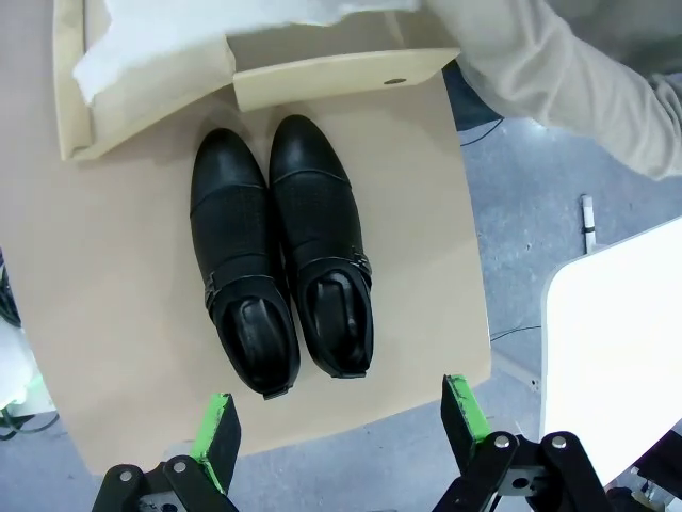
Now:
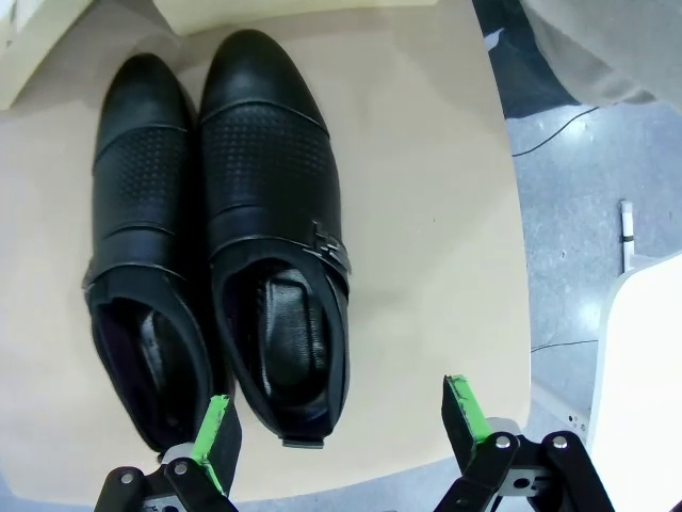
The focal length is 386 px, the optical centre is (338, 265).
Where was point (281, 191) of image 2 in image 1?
[332, 229]
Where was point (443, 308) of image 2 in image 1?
[425, 294]
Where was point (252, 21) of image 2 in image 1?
[293, 103]
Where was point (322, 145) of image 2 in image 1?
[348, 194]
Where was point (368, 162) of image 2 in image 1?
[374, 202]
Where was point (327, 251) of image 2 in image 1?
[361, 262]
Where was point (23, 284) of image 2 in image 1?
[120, 293]
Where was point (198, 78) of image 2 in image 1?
[260, 146]
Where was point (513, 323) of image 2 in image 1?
[473, 303]
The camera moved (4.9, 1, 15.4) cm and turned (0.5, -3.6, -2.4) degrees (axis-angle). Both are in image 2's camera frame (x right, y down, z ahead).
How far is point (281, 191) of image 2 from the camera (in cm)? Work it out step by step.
Match in image 1: (332, 229)
Lens distortion: small
With the camera's turn undone = (332, 229) rotated by (-0.5, 3.6, 2.4) degrees = (358, 233)
Parallax in x = 358 - 281 = 77 px
Pixels from centre = 358 - 338 = 20 px
Depth = (focal length × move right - pixels from centre × move ahead) / parallax = (386 × 4.9 - 20 × 15.4) / 77 = (1891.4 - 308) / 77 = 1583.4 / 77 = 20.6 cm
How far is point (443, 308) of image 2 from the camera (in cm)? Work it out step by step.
Match in image 1: (425, 294)
Lens distortion: small
With the camera's turn undone = (425, 294) rotated by (-0.5, 3.6, 2.4) degrees = (450, 302)
Parallax in x = 450 - 443 = 7 px, too small to triangulate
Depth ≈ 30.2 cm
